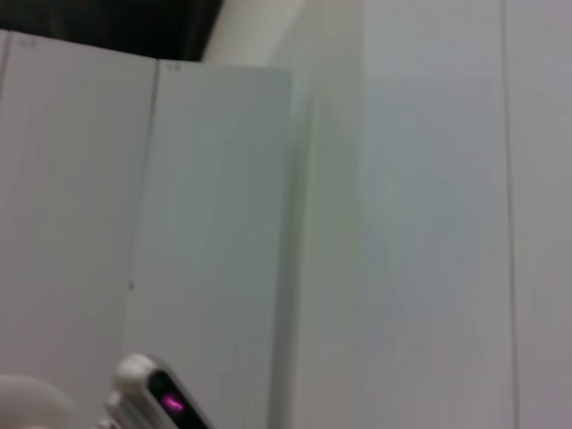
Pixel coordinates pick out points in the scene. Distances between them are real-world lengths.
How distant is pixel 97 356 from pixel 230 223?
0.44 metres

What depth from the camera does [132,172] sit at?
1364 millimetres

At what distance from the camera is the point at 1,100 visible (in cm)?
131.8

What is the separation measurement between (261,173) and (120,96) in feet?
1.32

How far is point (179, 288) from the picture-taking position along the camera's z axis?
1340mm

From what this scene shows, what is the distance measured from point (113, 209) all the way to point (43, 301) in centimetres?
26.7

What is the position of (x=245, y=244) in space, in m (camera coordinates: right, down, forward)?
(-0.120, 0.073, 1.383)

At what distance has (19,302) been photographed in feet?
4.16

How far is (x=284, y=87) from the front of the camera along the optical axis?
143.2 cm

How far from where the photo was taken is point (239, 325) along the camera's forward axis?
1350mm

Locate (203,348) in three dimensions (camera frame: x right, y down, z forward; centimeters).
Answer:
(-21.7, 32.4, 133.0)

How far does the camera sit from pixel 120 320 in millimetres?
1304

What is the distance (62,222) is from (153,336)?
351 millimetres

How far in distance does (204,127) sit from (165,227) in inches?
10.87

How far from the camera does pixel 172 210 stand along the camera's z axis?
136.6 cm

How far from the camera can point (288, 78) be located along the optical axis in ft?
4.71

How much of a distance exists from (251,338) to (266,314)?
0.228ft

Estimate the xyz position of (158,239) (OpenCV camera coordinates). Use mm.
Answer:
(-332, 58, 1349)
